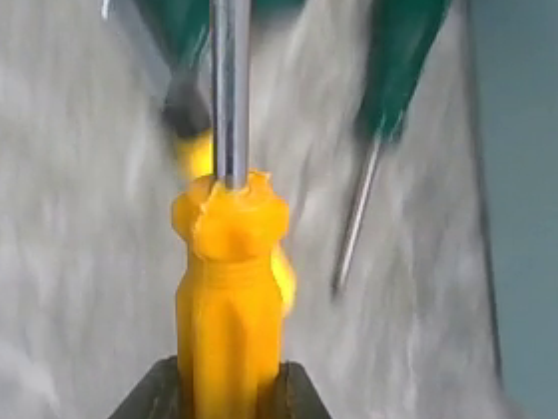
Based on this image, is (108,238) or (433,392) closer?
(108,238)

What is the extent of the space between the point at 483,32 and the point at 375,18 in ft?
0.14

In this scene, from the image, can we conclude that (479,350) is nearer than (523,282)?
No

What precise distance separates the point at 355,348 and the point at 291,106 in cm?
11.4

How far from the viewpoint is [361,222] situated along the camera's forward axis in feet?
1.11

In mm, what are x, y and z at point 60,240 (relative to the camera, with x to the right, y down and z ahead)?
(-86, 12, 306)

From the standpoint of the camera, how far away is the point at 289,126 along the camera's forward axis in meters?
0.32

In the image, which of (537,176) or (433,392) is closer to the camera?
(537,176)

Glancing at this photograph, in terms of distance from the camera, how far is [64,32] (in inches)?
11.35

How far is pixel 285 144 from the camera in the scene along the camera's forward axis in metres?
0.32

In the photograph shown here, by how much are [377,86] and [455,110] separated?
1.68 inches

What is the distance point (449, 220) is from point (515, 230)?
2.9 centimetres

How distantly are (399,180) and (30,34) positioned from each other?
0.16 m

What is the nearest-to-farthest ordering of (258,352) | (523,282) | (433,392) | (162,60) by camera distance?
(258,352) → (162,60) → (523,282) → (433,392)

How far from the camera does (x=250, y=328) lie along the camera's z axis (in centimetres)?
12.6

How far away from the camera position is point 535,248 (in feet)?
1.07

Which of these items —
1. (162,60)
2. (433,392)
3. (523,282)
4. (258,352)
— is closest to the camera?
(258,352)

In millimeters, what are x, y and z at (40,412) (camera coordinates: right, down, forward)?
(-101, 85, 322)

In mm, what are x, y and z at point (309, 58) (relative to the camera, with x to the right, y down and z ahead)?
(12, -59, 316)

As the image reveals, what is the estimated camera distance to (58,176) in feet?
0.98

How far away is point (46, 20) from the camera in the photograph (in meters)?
0.29

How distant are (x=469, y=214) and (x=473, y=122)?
4.1 centimetres

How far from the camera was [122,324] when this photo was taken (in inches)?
12.68
